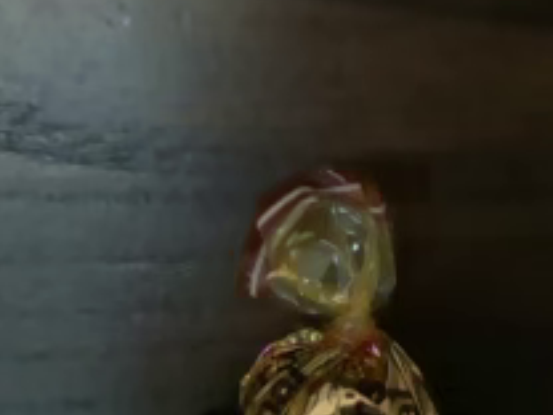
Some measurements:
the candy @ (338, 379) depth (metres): 0.09
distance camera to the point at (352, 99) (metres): 0.09
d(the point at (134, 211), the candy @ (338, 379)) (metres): 0.03
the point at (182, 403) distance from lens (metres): 0.10
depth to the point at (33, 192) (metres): 0.10
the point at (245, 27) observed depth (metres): 0.09
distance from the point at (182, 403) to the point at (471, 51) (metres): 0.05
